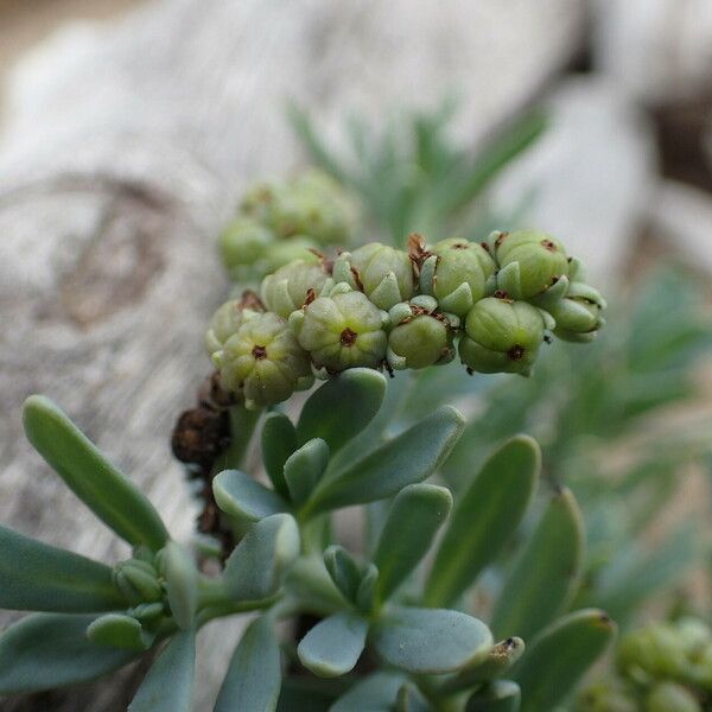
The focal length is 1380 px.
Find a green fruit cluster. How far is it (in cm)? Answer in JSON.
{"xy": [401, 313], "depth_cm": 6.8}
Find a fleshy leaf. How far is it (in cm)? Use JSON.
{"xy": [484, 519], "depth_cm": 7.9}
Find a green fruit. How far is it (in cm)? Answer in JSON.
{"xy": [342, 331], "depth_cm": 6.8}
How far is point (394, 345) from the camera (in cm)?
6.8
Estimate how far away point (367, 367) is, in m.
0.07
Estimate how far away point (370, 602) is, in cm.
7.5
